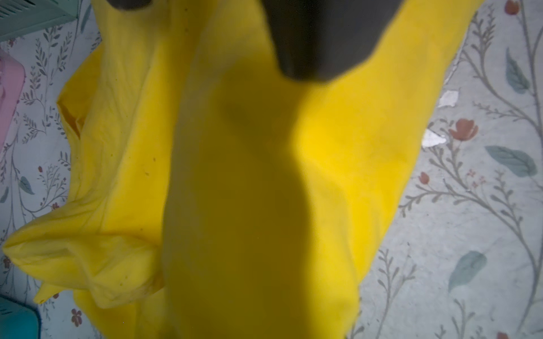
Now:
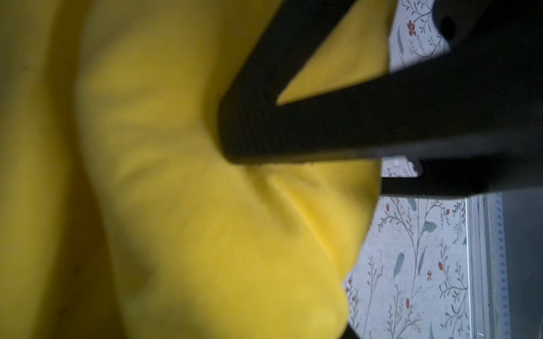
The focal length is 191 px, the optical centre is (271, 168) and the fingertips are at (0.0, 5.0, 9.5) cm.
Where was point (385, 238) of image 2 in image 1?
[419, 225]
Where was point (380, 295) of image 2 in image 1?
[409, 305]
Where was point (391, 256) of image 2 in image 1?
[439, 254]
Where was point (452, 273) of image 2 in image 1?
out of view
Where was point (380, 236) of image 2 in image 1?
[406, 222]
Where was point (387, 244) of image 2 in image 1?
[425, 234]
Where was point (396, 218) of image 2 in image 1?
[451, 193]
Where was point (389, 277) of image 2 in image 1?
[435, 285]
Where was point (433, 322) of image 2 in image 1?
out of view
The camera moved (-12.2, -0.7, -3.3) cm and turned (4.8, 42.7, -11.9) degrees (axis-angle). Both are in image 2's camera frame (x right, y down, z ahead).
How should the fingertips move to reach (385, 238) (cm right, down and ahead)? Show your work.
Same point in image 1: (419, 225)
Lens distortion: small
Corrected for the turn = (419, 225) rotated by (-4.8, -42.7, 11.9) degrees = (243, 241)
Parallax in x = 243 - 385 = -142 px
Pixels from centre = 243 - 271 = -28 px
Depth = (focal length * move right - pixels from centre * move ahead) / parallax = (191 * (-12.2) - (-28) * (-3.3)) / (-142) = (-2330.2 - 92.4) / (-142) = -2422.6 / (-142) = 17.1 cm
Right of the camera ~ 10.2 cm
Down from the camera ~ 5.8 cm
From the fingertips = (right, down, depth) - fingertips = (10.2, 5.8, 17.1) - (0.0, 5.0, 9.5) = (10.2, 0.8, 7.6) cm
Would closing now pinch that exact spot? no
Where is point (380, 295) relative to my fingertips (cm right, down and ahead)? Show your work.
Same point in image 1: (409, 305)
Lens distortion: small
Corrected for the turn = (409, 305) rotated by (-4.8, -42.7, 11.9) degrees = (223, 316)
Parallax in x = 223 - 380 = -157 px
Pixels from centre = 223 - 271 = -48 px
Depth = (focal length * move right - pixels from centre * move ahead) / parallax = (191 * (-12.2) - (-48) * (-3.3)) / (-157) = (-2330.2 - 158.4) / (-157) = -2488.6 / (-157) = 15.9 cm
Right of the camera ~ 9.1 cm
Down from the camera ~ 9.9 cm
From the fingertips = (right, down, depth) - fingertips = (9.1, 9.9, 15.9) - (0.0, 5.0, 9.5) = (9.1, 4.9, 6.4) cm
Would closing now pinch that exact spot? no
